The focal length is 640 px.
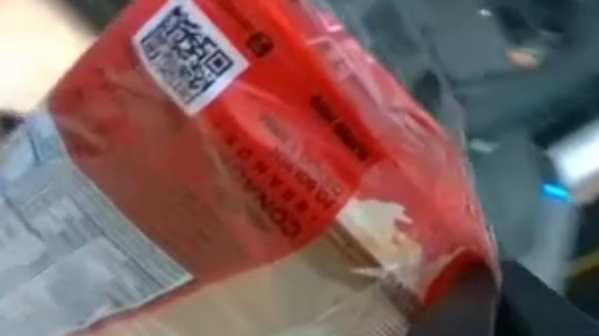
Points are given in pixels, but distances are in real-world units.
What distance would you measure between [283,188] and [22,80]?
44.5 centimetres

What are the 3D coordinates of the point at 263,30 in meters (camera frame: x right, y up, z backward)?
(-0.006, 0.025, -0.122)

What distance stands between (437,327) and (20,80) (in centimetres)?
49.7

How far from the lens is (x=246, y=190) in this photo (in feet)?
0.428

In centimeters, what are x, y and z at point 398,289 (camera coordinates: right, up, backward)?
(1.8, -2.2, -11.5)

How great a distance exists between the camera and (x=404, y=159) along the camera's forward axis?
11.1cm

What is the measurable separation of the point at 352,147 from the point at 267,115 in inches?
0.73

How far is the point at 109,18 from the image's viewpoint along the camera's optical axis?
610 millimetres

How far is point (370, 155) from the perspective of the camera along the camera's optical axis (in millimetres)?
114

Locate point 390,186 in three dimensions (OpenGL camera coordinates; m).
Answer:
(0.016, -0.003, -0.112)

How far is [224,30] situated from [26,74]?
44.1 centimetres

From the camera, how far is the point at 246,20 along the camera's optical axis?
124mm

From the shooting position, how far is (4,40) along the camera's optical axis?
1.724 feet

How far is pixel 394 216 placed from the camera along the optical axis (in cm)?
11.3

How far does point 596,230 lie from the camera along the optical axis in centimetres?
345.6

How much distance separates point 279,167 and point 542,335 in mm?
64

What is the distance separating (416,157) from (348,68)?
0.021 metres

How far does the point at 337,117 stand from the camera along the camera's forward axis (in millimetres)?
116
